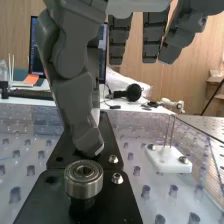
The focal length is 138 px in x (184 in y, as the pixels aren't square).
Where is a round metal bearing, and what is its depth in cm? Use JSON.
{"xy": [84, 177], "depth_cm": 7.9}
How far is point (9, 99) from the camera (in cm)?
70.1
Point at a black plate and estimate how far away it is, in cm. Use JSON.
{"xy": [117, 200], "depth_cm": 8.8}
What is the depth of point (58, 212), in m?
0.077
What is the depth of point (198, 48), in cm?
273.2
